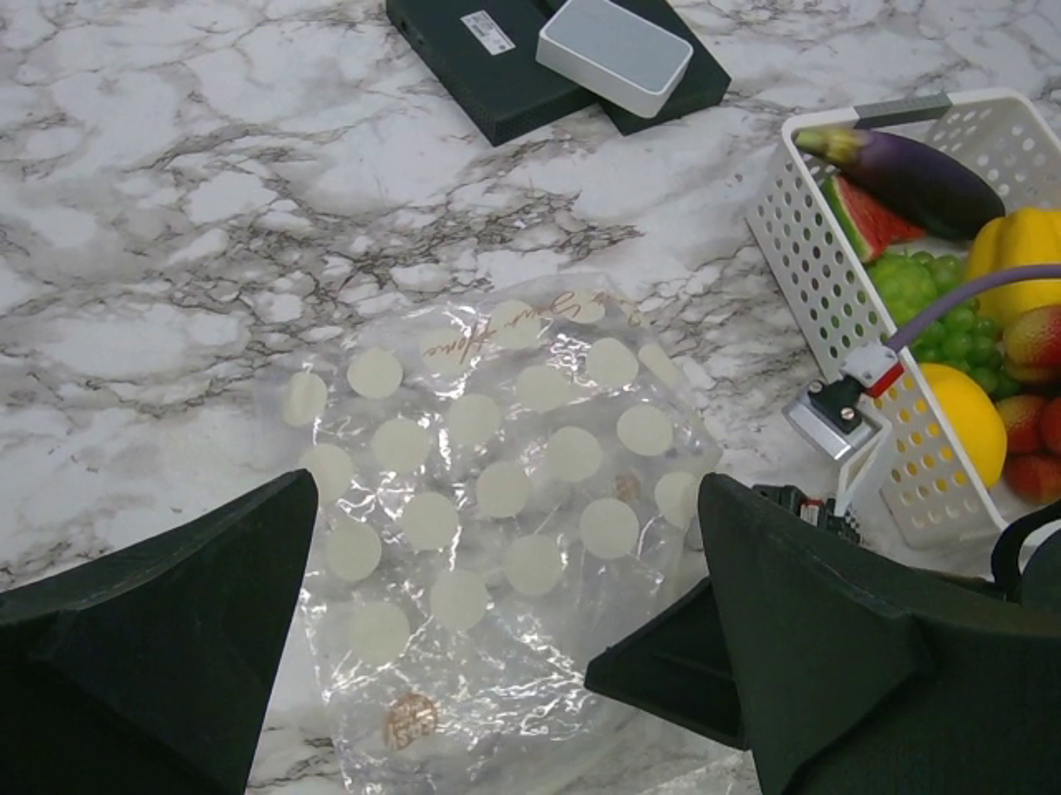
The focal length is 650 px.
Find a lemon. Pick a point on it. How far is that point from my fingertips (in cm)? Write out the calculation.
Where the fingertips would meet: pixel (506, 488), depth ~ 14.9 cm
Lemon: pixel (970, 413), depth ~ 37.7 cm
Forward = object depth - fingertip depth = 37.7 - 14.9 = 22.8 cm
Right of the fingertips ~ 26.2 cm
Down from the fingertips ~ -1.4 cm
Distance = sqrt(forward**2 + right**2 + down**2) = sqrt(22.8**2 + 26.2**2 + (-1.4)**2) = 34.8 cm
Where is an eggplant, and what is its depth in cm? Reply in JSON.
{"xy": [912, 178], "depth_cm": 43.9}
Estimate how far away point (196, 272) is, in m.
0.420
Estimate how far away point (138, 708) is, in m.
0.083
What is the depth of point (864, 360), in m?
0.281
